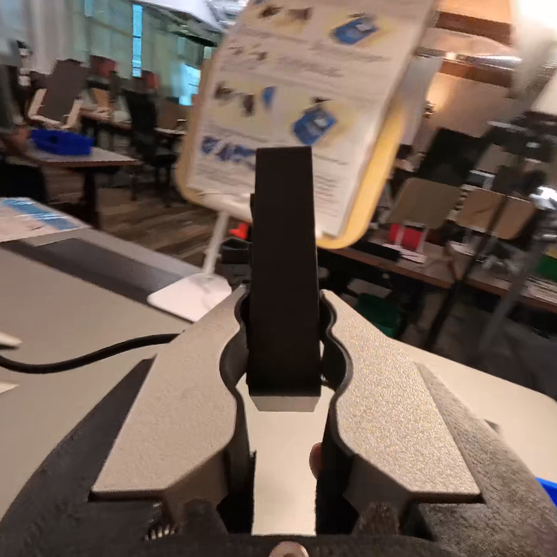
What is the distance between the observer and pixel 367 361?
9.3cm

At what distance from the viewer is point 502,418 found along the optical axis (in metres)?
0.482

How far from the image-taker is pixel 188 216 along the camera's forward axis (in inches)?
163.52

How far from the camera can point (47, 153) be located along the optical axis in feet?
7.740

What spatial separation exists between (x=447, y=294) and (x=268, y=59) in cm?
140.7

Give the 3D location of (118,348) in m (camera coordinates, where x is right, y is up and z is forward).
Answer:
(-0.108, -0.049, 0.238)

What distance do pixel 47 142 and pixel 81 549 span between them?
288.6 cm

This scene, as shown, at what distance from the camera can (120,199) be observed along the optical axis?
163.22 inches

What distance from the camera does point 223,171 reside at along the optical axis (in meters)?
0.607

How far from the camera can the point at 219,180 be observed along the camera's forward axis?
61.1 centimetres

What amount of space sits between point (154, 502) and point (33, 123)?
3513 millimetres

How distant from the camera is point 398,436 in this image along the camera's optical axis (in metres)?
0.070

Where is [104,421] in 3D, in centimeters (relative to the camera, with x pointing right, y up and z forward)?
(-3.8, -3.2, 7.4)

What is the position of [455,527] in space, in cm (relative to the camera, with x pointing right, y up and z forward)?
(3.0, -4.2, 5.3)

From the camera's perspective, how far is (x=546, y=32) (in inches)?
15.50
